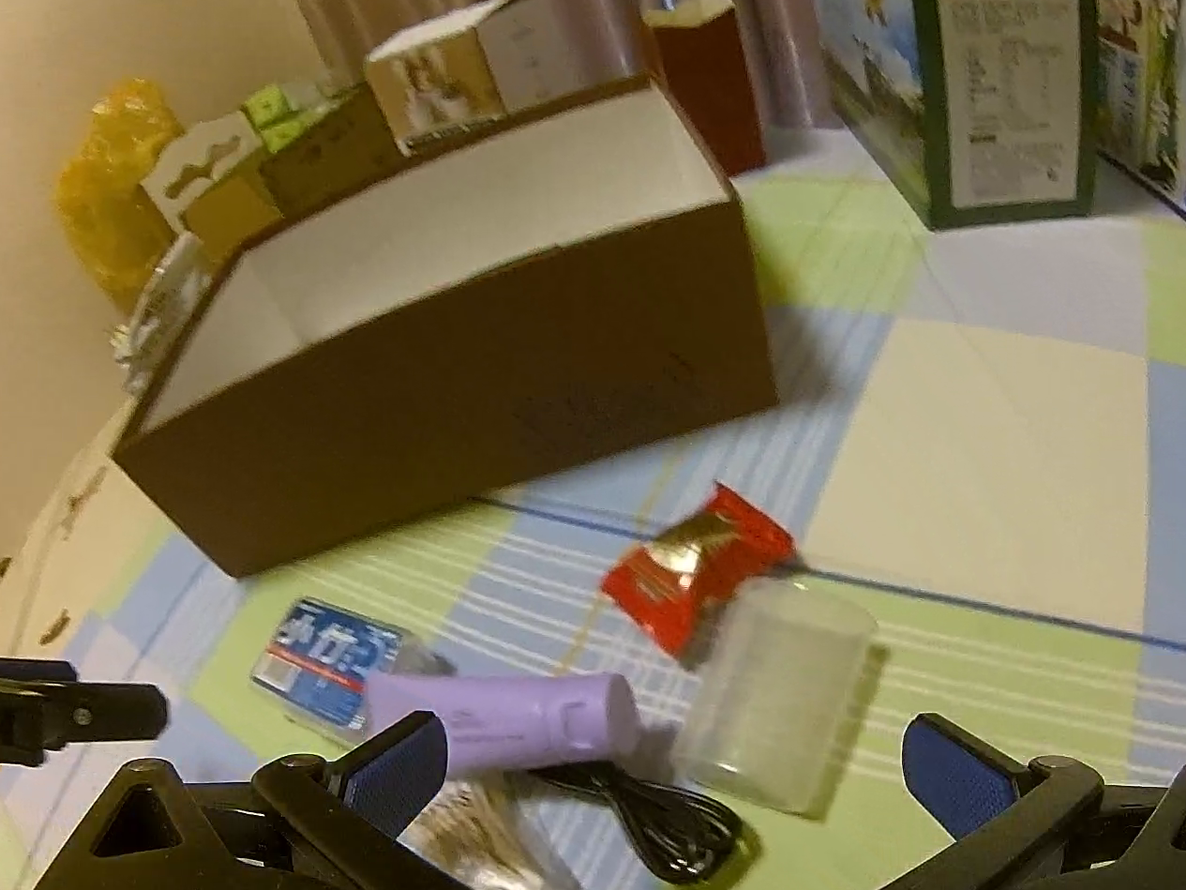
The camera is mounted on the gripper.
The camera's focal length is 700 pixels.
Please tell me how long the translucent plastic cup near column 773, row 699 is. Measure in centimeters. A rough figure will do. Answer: 8 centimeters
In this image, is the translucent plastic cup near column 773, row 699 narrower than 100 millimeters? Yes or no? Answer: yes
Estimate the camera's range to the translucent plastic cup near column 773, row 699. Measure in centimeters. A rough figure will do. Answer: 24 centimeters
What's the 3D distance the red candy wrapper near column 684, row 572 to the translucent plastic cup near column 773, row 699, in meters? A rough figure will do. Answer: 0.06 meters
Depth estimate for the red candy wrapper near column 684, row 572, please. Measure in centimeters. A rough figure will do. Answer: 27 centimeters
